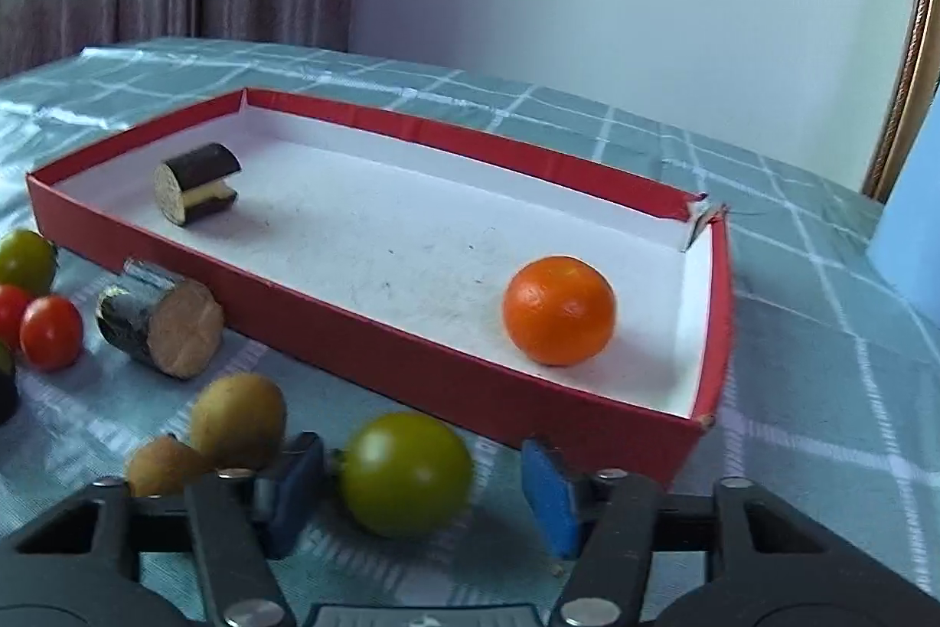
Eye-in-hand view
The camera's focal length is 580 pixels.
Query: From the camera's angle, does the green tomato at (406, 470) head right if it's pushed away from the orange fruit at (559, 308)?
Result: No
Query: To stretch a string straight from the camera to one object, which needs the longer string, the orange fruit at (559, 308) or the green tomato at (406, 470)?
Result: The orange fruit
Query: Scrolling through this picture from its lower end, which of the green tomato at (406, 470) or the orange fruit at (559, 308) do you come across first?
Result: The green tomato
Query: If the photo were rotated 90 degrees clockwise, which would be further right: the green tomato at (406, 470) or the orange fruit at (559, 308)?
Result: The orange fruit
